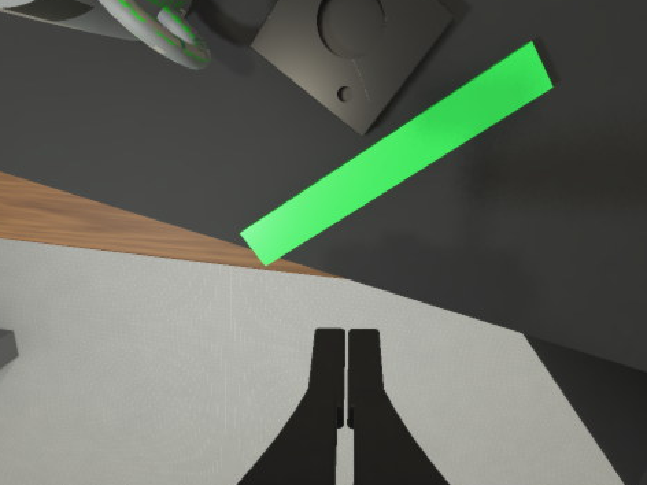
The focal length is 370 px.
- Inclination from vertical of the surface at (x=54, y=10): 1°
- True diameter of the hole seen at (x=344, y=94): 0.3 in
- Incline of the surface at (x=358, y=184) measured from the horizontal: 0°
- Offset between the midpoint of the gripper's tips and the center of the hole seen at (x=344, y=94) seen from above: 3.4 in
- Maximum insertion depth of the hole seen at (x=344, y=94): 0.4 in
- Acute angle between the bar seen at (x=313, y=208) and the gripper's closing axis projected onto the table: 34°
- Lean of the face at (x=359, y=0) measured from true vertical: 90°
